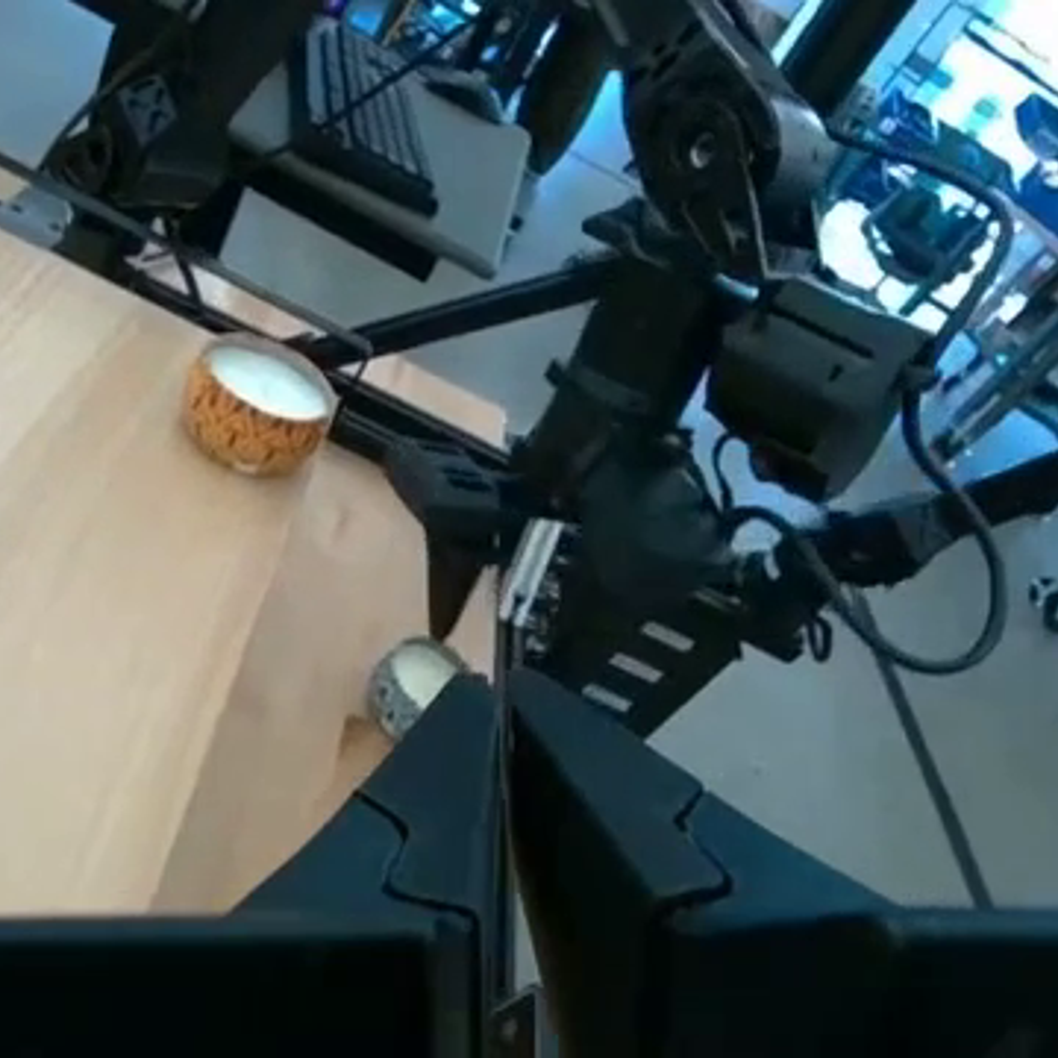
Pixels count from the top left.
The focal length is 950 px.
[request] Must the small orange-patterned bowl seen at x=260, y=395 go left or right to be in the horizontal centre of the picture?
[reply] Right
[request] I need to know whether the small orange-patterned bowl seen at x=260, y=395 is narrow enough for fingers that open to 4.1 inches. Is it? (yes/no)
[reply] Yes
